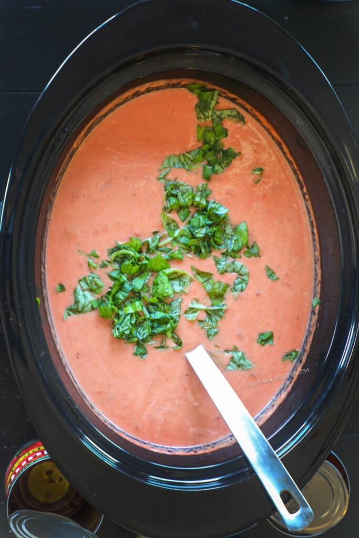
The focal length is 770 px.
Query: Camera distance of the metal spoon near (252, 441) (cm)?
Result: 54.7 centimetres
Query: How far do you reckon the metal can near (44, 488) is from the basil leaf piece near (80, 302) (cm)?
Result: 16.8 centimetres
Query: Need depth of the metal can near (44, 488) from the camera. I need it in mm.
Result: 647 millimetres
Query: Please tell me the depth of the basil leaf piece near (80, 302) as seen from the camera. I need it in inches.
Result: 23.8 inches
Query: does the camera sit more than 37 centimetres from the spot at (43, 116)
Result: yep
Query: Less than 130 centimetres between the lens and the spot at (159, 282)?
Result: yep
